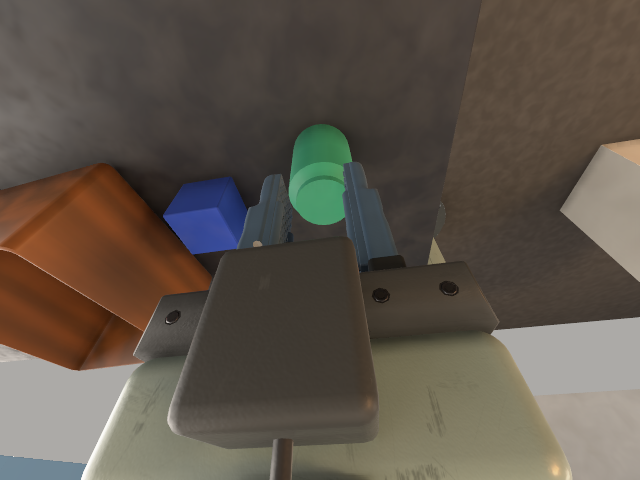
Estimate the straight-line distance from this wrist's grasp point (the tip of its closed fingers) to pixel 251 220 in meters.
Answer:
0.052

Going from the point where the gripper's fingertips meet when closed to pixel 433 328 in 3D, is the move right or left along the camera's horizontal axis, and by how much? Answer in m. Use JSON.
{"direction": "right", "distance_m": 0.030}

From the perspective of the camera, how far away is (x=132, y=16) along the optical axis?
0.194 m

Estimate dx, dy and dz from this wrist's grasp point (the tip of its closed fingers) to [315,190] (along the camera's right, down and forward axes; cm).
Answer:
(-0.1, -0.7, 4.4)

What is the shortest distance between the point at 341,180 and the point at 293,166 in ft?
0.163

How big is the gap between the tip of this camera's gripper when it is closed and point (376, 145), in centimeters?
14.7

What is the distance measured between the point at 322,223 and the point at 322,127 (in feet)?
0.321

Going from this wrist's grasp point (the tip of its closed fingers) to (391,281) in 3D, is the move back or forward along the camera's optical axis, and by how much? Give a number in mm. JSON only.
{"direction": "back", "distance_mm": 84}

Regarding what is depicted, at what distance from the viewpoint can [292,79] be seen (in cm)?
22.5

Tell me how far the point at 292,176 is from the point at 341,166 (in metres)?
0.042

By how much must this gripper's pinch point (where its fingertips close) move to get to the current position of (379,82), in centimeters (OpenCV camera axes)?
(5.6, -11.0, 7.3)

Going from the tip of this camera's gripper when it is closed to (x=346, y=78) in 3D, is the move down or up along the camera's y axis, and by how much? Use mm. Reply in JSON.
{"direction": "up", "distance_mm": 112}

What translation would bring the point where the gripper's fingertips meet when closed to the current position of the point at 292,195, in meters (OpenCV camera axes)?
(-0.021, -0.006, 0.059)

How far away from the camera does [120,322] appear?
402 mm

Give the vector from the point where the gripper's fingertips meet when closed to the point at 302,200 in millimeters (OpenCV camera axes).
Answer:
(-12, 0, 50)

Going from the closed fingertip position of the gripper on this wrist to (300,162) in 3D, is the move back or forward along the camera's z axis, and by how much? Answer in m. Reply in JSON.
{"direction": "forward", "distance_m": 0.055}

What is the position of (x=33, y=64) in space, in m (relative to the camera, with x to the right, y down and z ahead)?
(-0.242, -0.148, 0.214)

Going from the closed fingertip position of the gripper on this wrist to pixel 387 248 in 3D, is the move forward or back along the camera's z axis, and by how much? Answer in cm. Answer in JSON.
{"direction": "back", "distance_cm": 6.2}

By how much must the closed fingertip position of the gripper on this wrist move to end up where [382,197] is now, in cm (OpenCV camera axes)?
(8.1, -2.2, 16.2)

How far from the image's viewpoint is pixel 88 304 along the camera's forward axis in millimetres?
390
